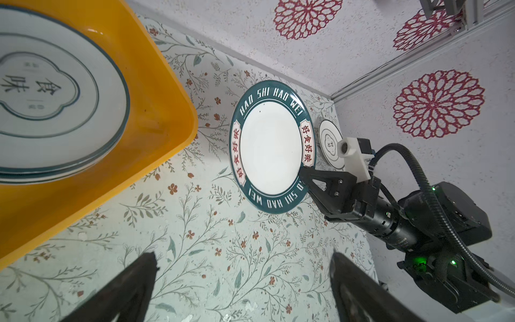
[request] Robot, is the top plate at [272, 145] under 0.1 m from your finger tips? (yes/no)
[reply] no
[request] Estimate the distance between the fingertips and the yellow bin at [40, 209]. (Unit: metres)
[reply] 0.267
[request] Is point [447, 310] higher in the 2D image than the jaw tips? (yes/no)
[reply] no
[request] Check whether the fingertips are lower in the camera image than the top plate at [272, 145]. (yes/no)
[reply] yes
